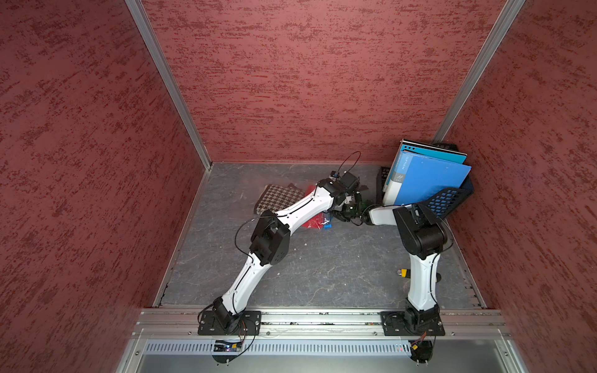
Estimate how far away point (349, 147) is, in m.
1.168
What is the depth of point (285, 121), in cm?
105.2
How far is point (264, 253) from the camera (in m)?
0.587
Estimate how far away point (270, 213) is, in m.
0.589
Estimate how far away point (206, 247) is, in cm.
93.2
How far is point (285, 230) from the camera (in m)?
0.554
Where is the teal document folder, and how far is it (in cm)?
(406, 146), 87.6 cm
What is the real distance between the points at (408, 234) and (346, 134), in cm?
65.6
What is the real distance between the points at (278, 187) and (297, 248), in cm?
30.3
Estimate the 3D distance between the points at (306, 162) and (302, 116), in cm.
29.8
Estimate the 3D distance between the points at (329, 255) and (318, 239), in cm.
8.2
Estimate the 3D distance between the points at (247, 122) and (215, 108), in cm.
14.6
